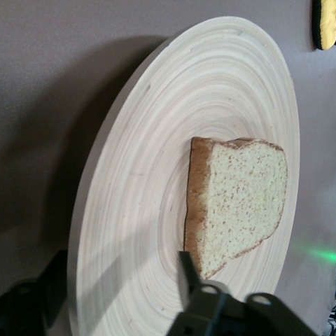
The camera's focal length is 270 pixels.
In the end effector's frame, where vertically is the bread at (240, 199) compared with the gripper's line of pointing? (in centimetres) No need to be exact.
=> Shift 3 cm up to line up.
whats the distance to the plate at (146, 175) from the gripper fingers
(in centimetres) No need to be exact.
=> 6 cm, roughly.
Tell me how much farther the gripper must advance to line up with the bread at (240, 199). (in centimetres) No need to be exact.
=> 8 cm or so.
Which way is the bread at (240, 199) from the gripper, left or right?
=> It's right for the bread at (240, 199).
